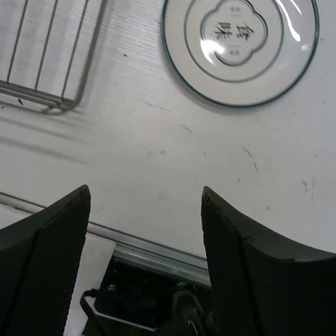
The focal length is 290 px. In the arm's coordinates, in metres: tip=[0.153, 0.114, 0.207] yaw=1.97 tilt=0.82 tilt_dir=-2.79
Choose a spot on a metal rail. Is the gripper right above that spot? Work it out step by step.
Metal rail: pixel (142, 243)
Going straight down, the gripper lands at: (143, 163)
Offset right in the picture ~ -0.002 m
Offset up in the picture ~ -0.099 m
Picture right, in the arm's axes = (cos(yaw), sin(yaw)) = (cos(1.97), sin(1.97)) = (-0.389, 0.921)
Picture up, in the arm's axes = (-sin(yaw), cos(yaw)) = (-0.921, -0.389)
Move = offset right * picture right + offset up * picture up = -0.002 * (-0.389, 0.921) + (-0.099) * (-0.921, -0.389) = (0.092, 0.037) m
Target = tip + move = (0.153, 0.114) + (0.092, 0.037) = (0.245, 0.151) m
Distance to move = sqrt(0.092**2 + 0.037**2) = 0.099 m
Lined up (within 0.02 m)? 0.099 >= 0.02, so no
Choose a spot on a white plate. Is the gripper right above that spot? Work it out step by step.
White plate: pixel (240, 37)
Going straight down, the gripper lands at: (143, 163)
Offset right in the picture ~ 0.112 m
Offset up in the picture ~ 0.146 m
Picture right, in the arm's axes = (cos(yaw), sin(yaw)) = (cos(1.97), sin(1.97)) = (-0.389, 0.921)
Picture up, in the arm's axes = (-sin(yaw), cos(yaw)) = (-0.921, -0.389)
Move = offset right * picture right + offset up * picture up = 0.112 * (-0.389, 0.921) + 0.146 * (-0.921, -0.389) = (-0.178, 0.046) m
Target = tip + move = (0.153, 0.114) + (-0.178, 0.046) = (-0.025, 0.160) m
Distance to move = sqrt((-0.178)**2 + 0.046**2) = 0.184 m
Lined up (within 0.02 m)? 0.184 >= 0.02, so no
